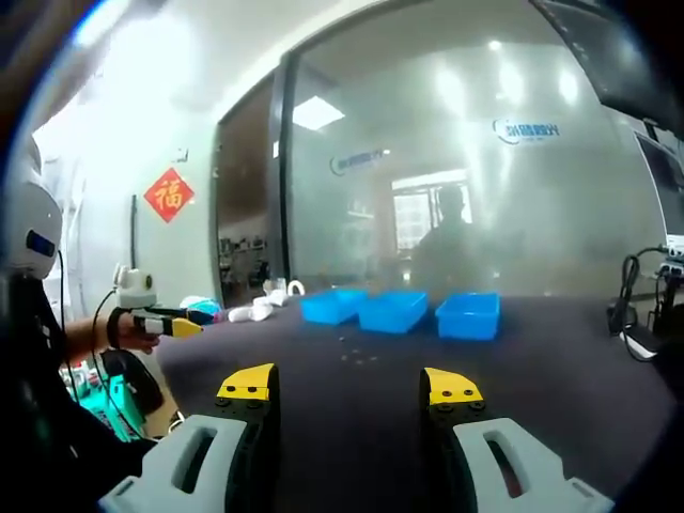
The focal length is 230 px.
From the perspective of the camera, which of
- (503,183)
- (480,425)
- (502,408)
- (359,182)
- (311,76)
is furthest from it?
(311,76)

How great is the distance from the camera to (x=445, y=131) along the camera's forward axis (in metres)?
0.615

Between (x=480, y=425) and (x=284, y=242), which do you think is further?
(x=284, y=242)

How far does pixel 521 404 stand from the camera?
153 mm

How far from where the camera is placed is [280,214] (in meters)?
0.996

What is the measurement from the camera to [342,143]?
32.79 inches

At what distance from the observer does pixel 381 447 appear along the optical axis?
0.483 ft

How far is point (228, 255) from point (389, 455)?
5.713ft

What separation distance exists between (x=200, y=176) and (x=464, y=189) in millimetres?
1833

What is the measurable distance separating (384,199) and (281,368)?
2.077 ft

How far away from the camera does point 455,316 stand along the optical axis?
365 millimetres

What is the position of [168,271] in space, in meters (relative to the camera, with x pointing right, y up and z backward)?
(-1.374, -0.064, -1.263)

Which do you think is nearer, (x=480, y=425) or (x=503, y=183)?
(x=480, y=425)

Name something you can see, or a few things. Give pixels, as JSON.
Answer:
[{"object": "frosted glass wall", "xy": [460, 160]}, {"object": "dark table", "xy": [556, 375]}]

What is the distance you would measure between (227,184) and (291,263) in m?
1.000

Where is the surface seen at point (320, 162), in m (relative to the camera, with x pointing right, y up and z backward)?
(-0.145, 0.432, -0.901)

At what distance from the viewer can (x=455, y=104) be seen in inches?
22.65

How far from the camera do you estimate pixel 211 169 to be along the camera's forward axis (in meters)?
1.491
